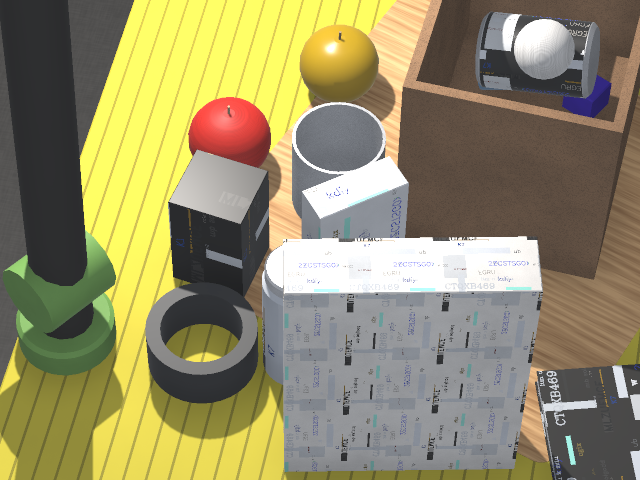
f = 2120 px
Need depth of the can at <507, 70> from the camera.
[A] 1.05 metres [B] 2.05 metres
B
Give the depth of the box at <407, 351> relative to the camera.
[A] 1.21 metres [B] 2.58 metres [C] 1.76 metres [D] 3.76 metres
C
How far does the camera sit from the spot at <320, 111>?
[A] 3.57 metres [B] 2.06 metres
B
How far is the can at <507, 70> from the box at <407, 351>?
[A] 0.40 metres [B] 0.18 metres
A
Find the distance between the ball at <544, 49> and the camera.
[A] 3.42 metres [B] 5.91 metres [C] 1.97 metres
C
